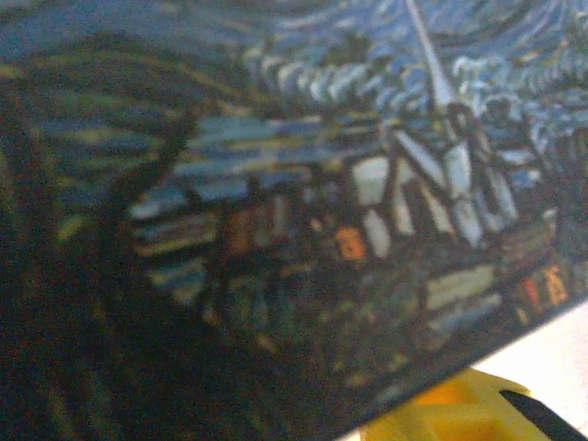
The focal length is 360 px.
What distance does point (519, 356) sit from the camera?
0.132 metres

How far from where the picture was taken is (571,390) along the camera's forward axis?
13.8 centimetres

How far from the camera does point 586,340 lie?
14.7cm

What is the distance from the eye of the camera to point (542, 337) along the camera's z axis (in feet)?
0.452
